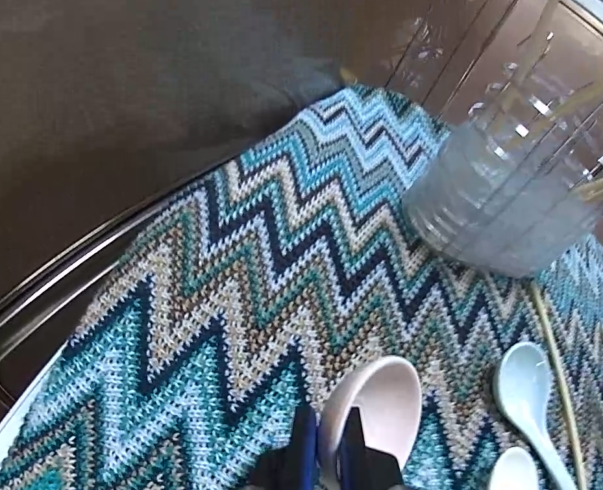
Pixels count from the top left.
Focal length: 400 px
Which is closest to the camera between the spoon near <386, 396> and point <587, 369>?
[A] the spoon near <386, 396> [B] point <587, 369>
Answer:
[A]
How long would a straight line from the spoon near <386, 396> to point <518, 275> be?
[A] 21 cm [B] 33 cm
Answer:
[A]
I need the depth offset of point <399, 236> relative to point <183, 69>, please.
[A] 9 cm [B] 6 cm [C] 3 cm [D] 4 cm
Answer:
[B]
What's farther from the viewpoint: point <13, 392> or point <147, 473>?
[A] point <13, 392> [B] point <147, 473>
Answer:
[A]
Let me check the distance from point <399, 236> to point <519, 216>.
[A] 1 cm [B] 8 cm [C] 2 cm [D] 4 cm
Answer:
[B]
